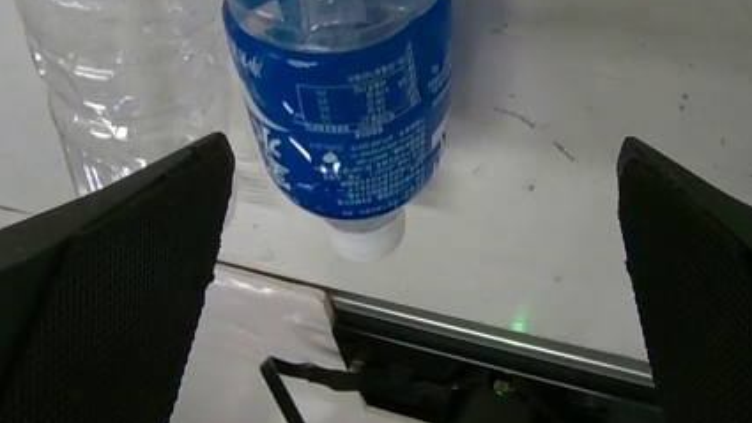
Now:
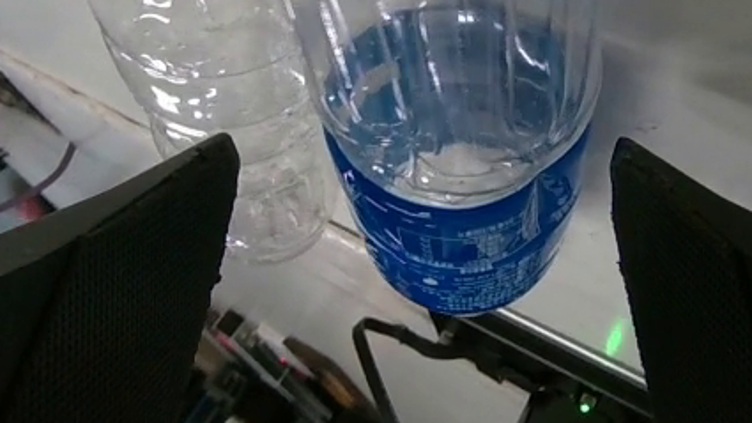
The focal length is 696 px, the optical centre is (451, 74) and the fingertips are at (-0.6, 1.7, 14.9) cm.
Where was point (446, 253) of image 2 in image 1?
[341, 108]
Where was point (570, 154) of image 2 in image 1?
[436, 19]
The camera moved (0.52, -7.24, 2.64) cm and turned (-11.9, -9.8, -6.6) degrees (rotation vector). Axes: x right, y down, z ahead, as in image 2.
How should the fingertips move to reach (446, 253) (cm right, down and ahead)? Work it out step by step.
Match in image 1: (341, 108)
Lens distortion: small
Corrected for the turn = (341, 108) rotated by (11.9, 9.8, 6.6) degrees = (466, -43)
Shift in y = -43 - 253 = -296 px
Pixels from centre = -43 - 74 = -117 px
Depth = (focal length × move down - pixels from centre × move ahead) / shift = (696 × (-7.24) - (-117) × 2.64) / (-296) = (-5039.04 - (-308.88)) / (-296) = -4730.16 / (-296) = 16.0 cm
Right of the camera = (x - centre x) × depth / focal length = (446 - 451) × 16.0 / 696 = -0.1 cm
Down from the camera = (y - centre y) × depth / focal length = (253 - 74) × 16.0 / 696 = 4.1 cm
Offset = (right, down, depth) - fingertips = (-0.1, 4.1, 16.0) - (-0.6, 1.7, 14.9) = (0.5, 2.4, 1.1) cm
If I closed now, would that point be between the fingertips? no
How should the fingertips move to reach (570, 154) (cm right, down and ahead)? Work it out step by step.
Match in image 1: (436, 19)
Lens distortion: small
Corrected for the turn = (436, 19) rotated by (11.9, 9.8, 6.6) degrees = (573, -127)
Shift in y = -127 - 154 = -281 px
Pixels from centre = -127 - 74 = -201 px
Depth = (focal length × move down - pixels from centre × move ahead) / shift = (696 × (-7.24) - (-201) × 2.64) / (-281) = (-5039.04 - (-530.64)) / (-281) = -4508.4 / (-281) = 16.0 cm
Right of the camera = (x - centre x) × depth / focal length = (570 - 451) × 16.0 / 696 = 2.7 cm
Down from the camera = (y - centre y) × depth / focal length = (154 - 74) × 16.0 / 696 = 1.8 cm
Offset = (right, down, depth) - fingertips = (2.7, 1.8, 16.0) - (-0.6, 1.7, 14.9) = (3.3, 0.1, 1.1) cm
If I closed now, would that point be between the fingertips? maybe
